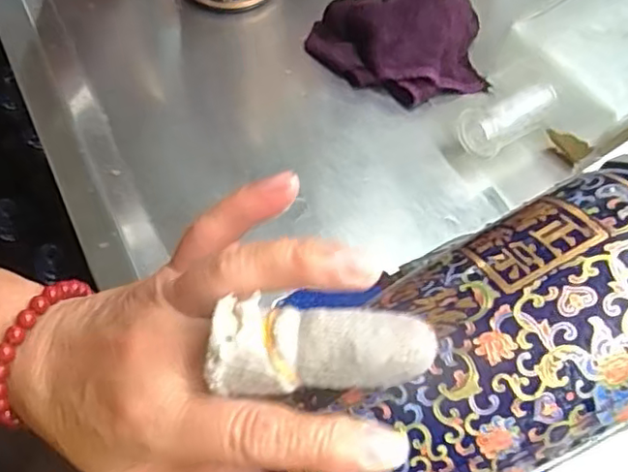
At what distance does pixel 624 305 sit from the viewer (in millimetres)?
206

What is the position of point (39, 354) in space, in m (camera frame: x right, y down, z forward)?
(-0.107, 0.046, 0.228)

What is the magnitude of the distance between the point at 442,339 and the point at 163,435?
97 millimetres

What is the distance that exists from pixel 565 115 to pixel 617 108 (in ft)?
0.083

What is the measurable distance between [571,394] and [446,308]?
4.6 centimetres

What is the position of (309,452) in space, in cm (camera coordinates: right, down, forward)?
(-0.2, 6.6, 18.7)

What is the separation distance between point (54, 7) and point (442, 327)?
1.363 ft

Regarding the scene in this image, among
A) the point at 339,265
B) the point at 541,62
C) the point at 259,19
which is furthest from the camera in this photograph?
the point at 259,19

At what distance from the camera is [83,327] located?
8.91 inches

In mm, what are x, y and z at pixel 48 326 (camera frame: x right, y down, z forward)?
(-106, 36, 236)

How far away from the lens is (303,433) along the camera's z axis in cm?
18.9

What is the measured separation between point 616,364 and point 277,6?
1.173 feet

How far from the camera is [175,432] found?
7.47 inches

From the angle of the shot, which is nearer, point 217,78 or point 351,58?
point 351,58

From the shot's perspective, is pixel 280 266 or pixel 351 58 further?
pixel 351 58

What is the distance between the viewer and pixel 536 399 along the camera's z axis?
0.203 metres

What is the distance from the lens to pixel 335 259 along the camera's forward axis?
0.194 metres

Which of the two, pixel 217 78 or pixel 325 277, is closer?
pixel 325 277

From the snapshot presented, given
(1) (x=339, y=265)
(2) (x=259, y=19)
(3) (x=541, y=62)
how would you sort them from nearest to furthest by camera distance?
(1) (x=339, y=265) < (3) (x=541, y=62) < (2) (x=259, y=19)

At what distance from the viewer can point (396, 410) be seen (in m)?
0.204

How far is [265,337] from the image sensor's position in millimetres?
187

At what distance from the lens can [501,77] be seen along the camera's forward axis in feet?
1.430
